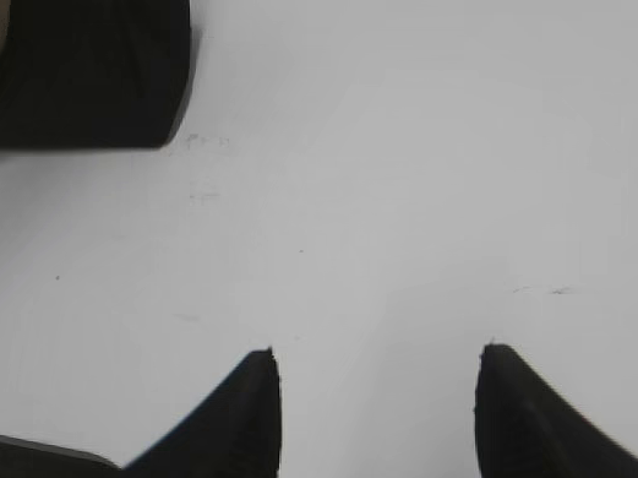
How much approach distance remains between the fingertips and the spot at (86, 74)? Around 12.4 inches
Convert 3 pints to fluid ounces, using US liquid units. Three US liquid pints equal 48 US fluid ounces.
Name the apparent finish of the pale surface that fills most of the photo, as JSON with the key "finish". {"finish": "smooth, with small scuff marks"}
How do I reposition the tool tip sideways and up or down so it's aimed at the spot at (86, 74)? Left 7.3 inches, then up 1.1 inches
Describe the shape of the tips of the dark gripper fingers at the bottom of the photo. Tapered, with blunt ends
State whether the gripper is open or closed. The gripper is open, with a clear gap between its fingers.
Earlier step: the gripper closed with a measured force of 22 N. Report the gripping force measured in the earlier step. 22 N
